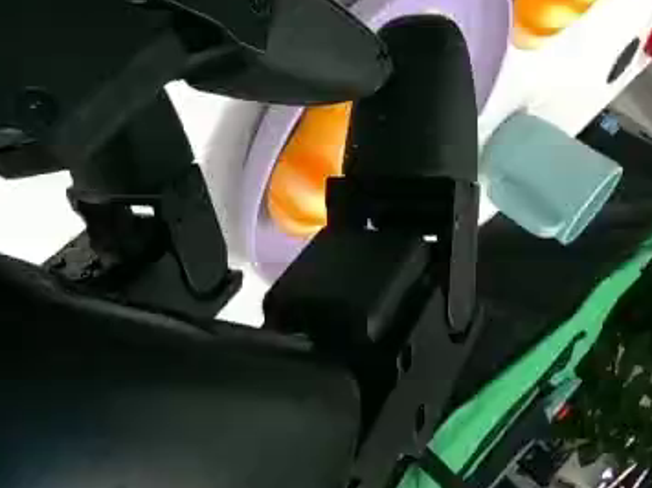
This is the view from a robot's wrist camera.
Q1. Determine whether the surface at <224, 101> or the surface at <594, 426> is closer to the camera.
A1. the surface at <224, 101>

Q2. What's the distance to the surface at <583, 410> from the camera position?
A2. about 13.9ft

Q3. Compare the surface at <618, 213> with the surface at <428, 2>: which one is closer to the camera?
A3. the surface at <428, 2>

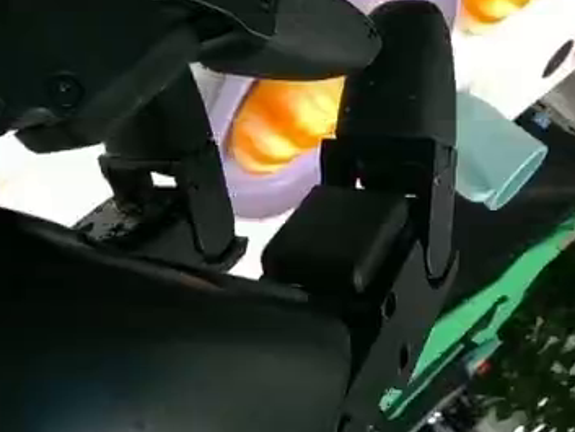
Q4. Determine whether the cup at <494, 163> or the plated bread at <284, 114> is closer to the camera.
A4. the plated bread

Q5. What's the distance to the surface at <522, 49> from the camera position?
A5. about 2.0ft

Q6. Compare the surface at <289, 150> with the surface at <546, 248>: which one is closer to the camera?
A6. the surface at <289, 150>

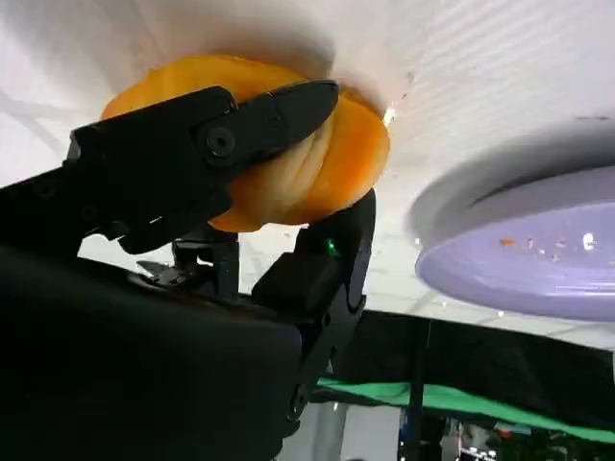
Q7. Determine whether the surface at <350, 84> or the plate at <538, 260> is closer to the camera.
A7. the surface at <350, 84>

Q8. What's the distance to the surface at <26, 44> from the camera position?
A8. about 0.4ft

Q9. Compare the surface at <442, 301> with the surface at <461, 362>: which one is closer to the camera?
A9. the surface at <442, 301>

